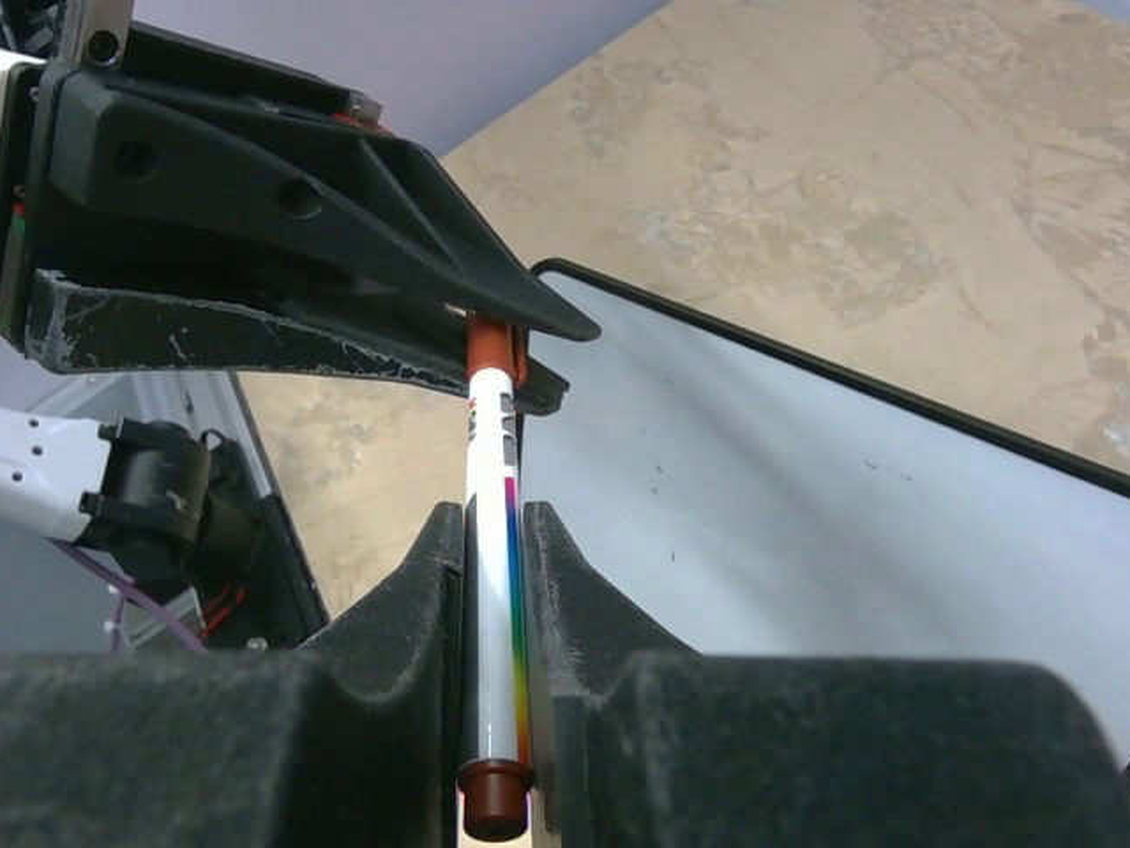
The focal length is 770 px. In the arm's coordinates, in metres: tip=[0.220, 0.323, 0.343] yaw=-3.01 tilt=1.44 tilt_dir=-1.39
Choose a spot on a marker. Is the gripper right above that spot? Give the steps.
Marker: pixel (498, 760)
Spot straight below the gripper: (716, 751)
Offset right in the image ≈ 0.013 m (as if seen from straight overhead; perspective puts the point's pixel left of the landing spot)
Offset up in the image ≈ -0.050 m
Image right, in the arm's axes = (cos(yaw), sin(yaw)) = (cos(-3.01), sin(-3.01)) = (-0.991, -0.131)
Image up, in the arm's axes = (-sin(yaw), cos(yaw)) = (0.131, -0.991)
Move = offset right · image right + offset up · image up = 0.013 · (-0.991, -0.131) + (-0.050) · (0.131, -0.991) = (-0.019, 0.048) m
Goal = tip + move = (0.220, 0.323) + (-0.019, 0.048) = (0.201, 0.371) m
Distance to move = √((-0.019)² + 0.048²) = 0.052 m
Lined up (within 0.02 m)? 0.052 ≥ 0.02, so no
